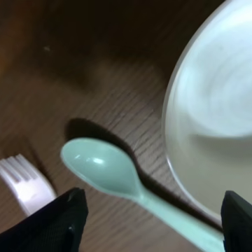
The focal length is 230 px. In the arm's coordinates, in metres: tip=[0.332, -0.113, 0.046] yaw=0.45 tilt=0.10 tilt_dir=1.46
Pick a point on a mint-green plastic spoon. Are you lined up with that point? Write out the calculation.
Mint-green plastic spoon: pixel (105, 168)
Going straight down, the gripper lands at: (146, 147)
Error right in the picture ≈ -0.026 m
Error up in the picture ≈ -0.011 m
Picture right, in the arm's axes = (cos(yaw), sin(yaw)) = (cos(0.45), sin(0.45)) = (0.900, 0.435)
Picture up, in the arm's axes = (-sin(yaw), cos(yaw)) = (-0.435, 0.900)
Move = error right × picture right + error up × picture up = -0.026 × (0.900, 0.435) + (-0.011) × (-0.435, 0.900) = (-0.019, -0.021) m
Target = tip + move = (0.332, -0.113) + (-0.019, -0.021) = (0.313, -0.134) m
Length of the move = √((-0.019)² + (-0.021)²) = 0.028 m
Lined up (within 0.02 m)? 0.028 ≥ 0.02, so no
